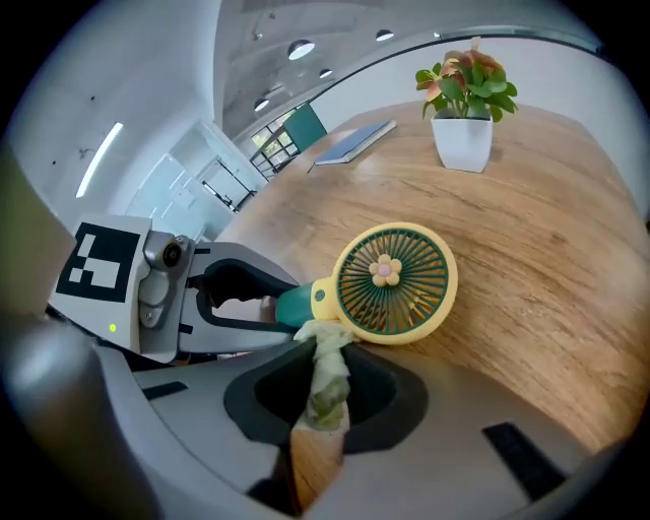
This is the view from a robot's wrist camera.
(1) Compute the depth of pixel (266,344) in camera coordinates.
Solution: 10.6 centimetres
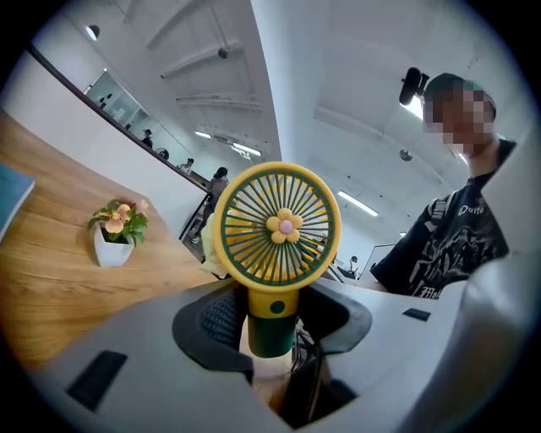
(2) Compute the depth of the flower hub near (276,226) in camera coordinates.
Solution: 8.2 centimetres
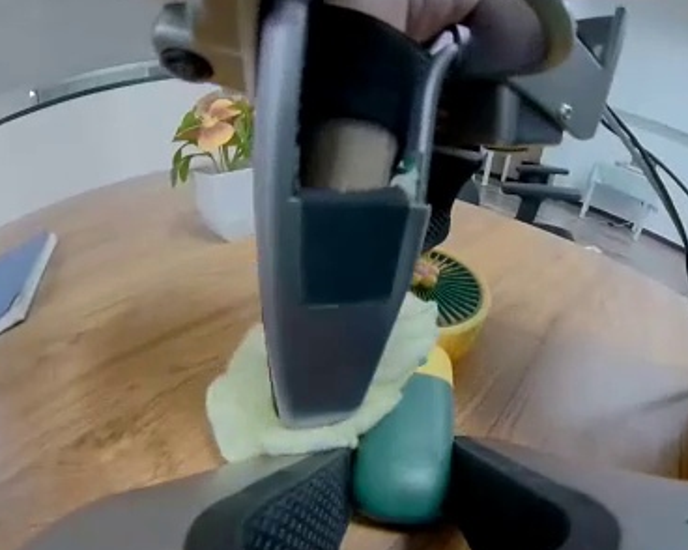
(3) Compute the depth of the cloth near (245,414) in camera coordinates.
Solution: 10.0 centimetres
